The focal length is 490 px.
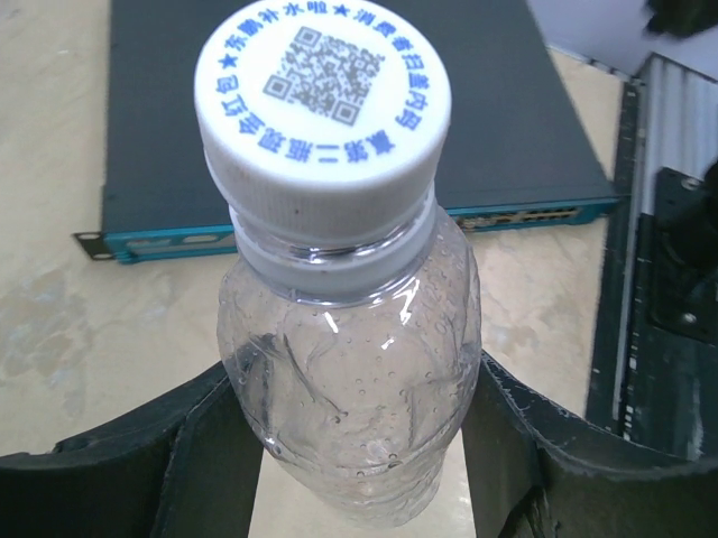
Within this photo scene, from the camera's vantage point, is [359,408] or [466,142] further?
[466,142]

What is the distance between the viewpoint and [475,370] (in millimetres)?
106

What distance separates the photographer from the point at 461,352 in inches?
3.79

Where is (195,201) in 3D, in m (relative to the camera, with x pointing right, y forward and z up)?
(-0.124, 0.379, 0.052)

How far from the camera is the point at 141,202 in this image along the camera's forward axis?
1.215 ft

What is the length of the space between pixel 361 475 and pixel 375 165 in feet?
0.23

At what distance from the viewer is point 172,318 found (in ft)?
1.25

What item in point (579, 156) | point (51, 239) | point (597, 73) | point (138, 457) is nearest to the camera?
point (138, 457)

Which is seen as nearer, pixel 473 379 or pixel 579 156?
pixel 473 379

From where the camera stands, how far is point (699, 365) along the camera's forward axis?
0.43m

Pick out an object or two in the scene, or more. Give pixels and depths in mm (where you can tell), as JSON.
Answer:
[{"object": "clear bottle", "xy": [352, 370]}, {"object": "white cap", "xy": [322, 101], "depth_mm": 55}]

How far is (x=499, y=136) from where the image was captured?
0.46m

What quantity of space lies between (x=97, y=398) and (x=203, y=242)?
0.13 metres

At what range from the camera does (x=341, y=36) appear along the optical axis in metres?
0.06

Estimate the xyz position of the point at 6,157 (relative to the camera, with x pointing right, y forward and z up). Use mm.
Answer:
(-292, 418, 93)

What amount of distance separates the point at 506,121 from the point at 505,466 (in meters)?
0.44

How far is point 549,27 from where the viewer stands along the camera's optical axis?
0.63m

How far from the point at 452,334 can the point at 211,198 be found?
1.064 ft
